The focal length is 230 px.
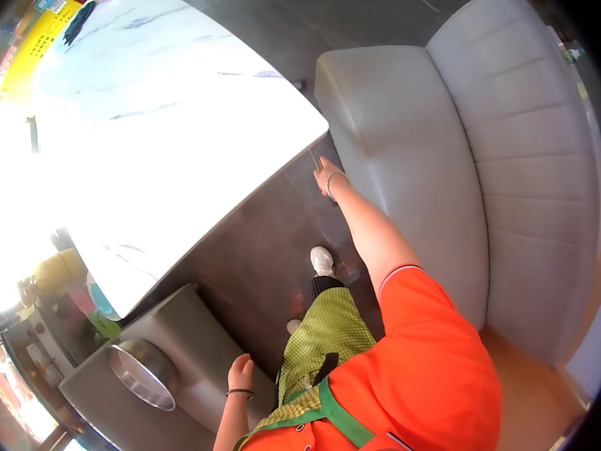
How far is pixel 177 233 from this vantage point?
358mm

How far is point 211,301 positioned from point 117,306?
2.598 feet

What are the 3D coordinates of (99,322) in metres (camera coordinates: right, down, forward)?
(-1.063, 0.513, 0.788)

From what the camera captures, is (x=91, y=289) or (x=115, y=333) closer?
(x=91, y=289)

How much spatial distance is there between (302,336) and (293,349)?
51 mm

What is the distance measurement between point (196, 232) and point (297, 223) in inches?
28.67

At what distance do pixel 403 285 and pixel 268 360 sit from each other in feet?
4.59

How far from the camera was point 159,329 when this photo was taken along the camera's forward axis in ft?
2.30

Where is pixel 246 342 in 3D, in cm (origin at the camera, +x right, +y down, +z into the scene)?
(-32.2, 71.4, 125.5)

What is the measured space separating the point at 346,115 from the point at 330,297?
1.801 ft

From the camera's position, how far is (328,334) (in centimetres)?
56.9

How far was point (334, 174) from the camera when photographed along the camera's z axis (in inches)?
18.77

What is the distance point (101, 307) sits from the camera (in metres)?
0.76

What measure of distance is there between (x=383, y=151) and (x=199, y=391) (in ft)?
3.67

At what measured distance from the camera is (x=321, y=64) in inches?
23.17

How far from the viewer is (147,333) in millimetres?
683

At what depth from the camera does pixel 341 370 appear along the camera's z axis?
0.26 metres

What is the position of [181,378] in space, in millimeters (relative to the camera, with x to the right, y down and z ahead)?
(-490, 643, 713)

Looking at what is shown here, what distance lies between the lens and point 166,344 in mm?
698
